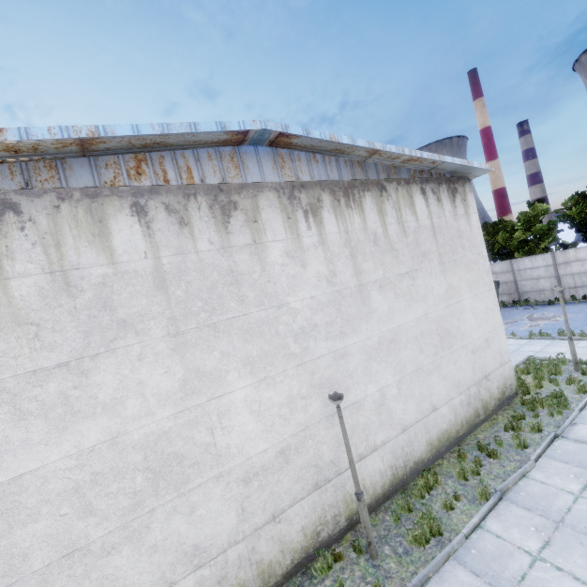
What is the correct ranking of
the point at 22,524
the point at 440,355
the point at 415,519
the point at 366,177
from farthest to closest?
the point at 440,355 > the point at 366,177 > the point at 415,519 > the point at 22,524

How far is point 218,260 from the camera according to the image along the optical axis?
5893mm

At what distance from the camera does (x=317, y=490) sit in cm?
642

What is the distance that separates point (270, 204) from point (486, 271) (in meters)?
8.37

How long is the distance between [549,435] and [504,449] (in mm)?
1248

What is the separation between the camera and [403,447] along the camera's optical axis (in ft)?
25.5

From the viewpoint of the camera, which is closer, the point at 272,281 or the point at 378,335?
the point at 272,281

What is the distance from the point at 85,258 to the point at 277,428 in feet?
15.3

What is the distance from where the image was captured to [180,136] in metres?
5.30

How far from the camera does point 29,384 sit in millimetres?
4316

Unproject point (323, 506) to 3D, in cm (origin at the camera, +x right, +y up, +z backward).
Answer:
(64, -460, -645)

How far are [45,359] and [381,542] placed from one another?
720 cm

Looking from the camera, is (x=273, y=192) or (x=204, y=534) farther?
(x=273, y=192)

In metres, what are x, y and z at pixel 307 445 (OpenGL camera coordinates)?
(0.29, -3.26, -6.41)

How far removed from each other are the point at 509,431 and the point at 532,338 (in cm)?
977

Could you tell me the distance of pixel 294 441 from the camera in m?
6.28

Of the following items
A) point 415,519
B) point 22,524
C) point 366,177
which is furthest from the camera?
point 366,177

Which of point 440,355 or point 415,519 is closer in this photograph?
point 415,519

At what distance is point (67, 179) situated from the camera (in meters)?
4.81

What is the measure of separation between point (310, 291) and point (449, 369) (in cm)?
534

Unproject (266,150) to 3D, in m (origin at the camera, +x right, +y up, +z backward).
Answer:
(-0.60, 3.19, -6.70)

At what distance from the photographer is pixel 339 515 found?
6631 millimetres

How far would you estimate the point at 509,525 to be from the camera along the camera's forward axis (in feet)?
19.6
